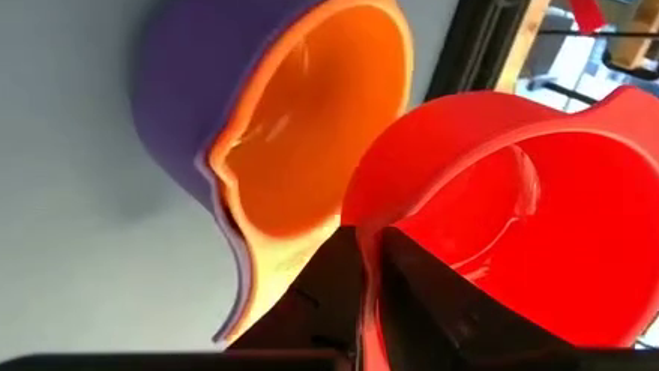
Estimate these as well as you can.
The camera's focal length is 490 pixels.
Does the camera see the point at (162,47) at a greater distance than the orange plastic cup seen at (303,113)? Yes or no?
No
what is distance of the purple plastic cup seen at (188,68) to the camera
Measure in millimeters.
130 mm
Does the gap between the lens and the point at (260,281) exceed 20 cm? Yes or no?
No
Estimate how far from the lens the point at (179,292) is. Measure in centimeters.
22.4 cm
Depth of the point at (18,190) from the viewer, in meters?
0.142 m
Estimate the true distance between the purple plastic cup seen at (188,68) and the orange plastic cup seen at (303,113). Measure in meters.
0.057 m
